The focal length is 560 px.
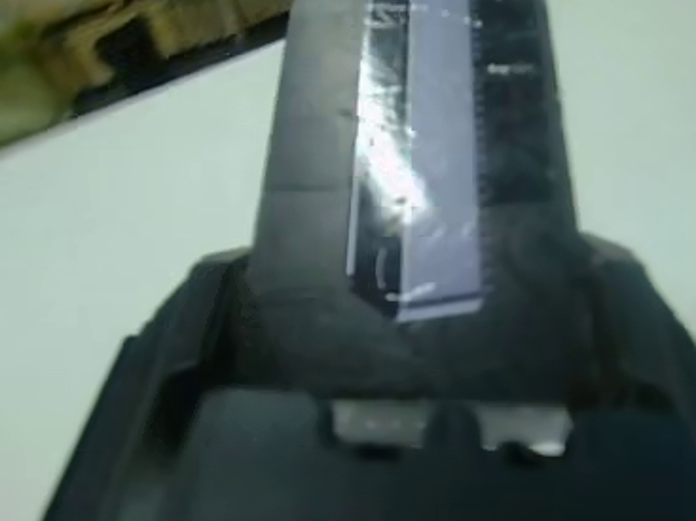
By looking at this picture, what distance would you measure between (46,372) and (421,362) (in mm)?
364

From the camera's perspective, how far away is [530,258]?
91mm

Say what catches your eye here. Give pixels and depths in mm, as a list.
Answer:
- lid [416,127]: 108 mm

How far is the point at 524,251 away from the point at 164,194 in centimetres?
43.7

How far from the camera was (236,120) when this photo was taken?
0.543 m

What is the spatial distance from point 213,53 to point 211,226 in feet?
8.372

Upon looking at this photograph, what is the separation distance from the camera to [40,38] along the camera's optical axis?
2.375 meters

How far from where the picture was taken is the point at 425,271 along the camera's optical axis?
9.2cm

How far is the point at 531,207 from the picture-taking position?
0.096 meters

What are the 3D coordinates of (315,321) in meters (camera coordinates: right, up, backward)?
(-0.005, -0.010, -0.091)

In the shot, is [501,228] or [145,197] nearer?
[501,228]

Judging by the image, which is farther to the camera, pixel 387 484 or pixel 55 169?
pixel 55 169

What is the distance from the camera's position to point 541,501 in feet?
0.156

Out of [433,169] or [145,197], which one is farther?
[145,197]

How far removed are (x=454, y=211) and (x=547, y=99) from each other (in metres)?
0.031

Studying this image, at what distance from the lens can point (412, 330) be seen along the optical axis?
0.287 ft

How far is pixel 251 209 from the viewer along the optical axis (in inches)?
17.33

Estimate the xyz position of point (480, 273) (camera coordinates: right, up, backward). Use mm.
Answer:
(22, -2, -91)
